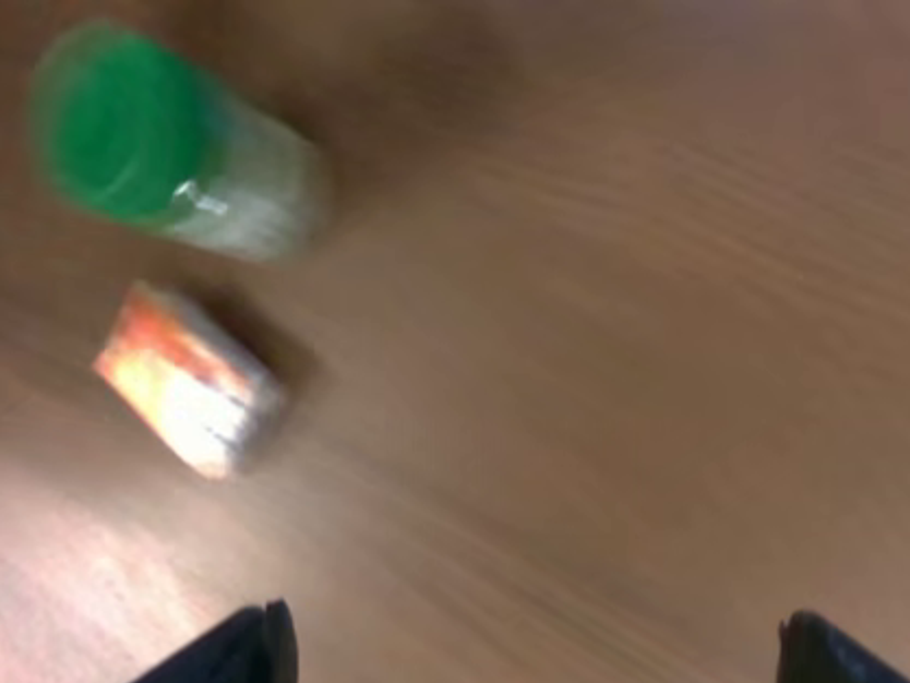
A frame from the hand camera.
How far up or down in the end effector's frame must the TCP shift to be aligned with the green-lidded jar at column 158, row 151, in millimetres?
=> 44 millimetres up
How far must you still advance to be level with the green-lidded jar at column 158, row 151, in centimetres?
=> about 19.0 centimetres
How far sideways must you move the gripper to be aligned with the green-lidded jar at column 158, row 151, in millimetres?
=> 129 millimetres to the left
